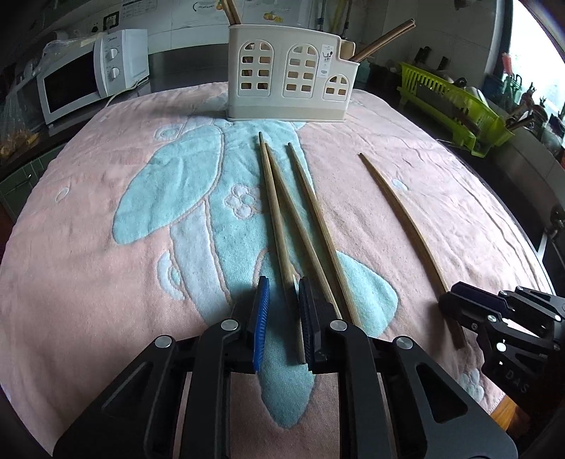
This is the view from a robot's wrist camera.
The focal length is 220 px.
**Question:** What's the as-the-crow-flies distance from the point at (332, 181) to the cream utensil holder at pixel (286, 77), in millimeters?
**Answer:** That's roughly 168 mm.

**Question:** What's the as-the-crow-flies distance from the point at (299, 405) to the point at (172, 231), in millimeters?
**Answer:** That's roughly 142 mm.

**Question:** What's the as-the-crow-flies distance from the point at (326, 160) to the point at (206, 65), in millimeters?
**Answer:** That's roughly 960 mm.

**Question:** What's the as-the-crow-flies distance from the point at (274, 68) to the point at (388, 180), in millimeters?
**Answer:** That's roughly 204 mm.

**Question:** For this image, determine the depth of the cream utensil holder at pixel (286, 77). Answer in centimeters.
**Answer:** Around 24.4 cm.

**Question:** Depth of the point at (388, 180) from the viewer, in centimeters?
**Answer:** Around 22.5 cm.

